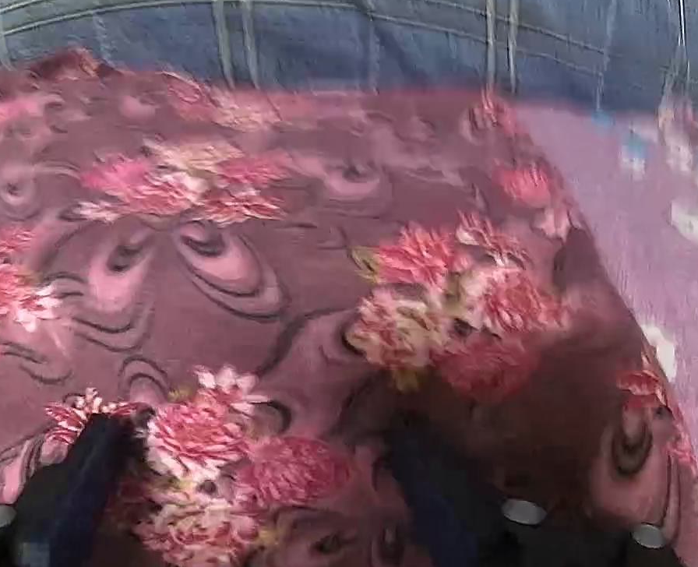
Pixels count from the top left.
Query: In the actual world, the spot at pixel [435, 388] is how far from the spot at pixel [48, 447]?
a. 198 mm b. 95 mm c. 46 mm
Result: b.
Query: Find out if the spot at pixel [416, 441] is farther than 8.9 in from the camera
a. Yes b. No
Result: b.
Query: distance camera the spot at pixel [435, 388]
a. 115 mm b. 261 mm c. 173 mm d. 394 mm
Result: a.
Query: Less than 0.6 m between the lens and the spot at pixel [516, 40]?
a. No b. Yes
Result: b.
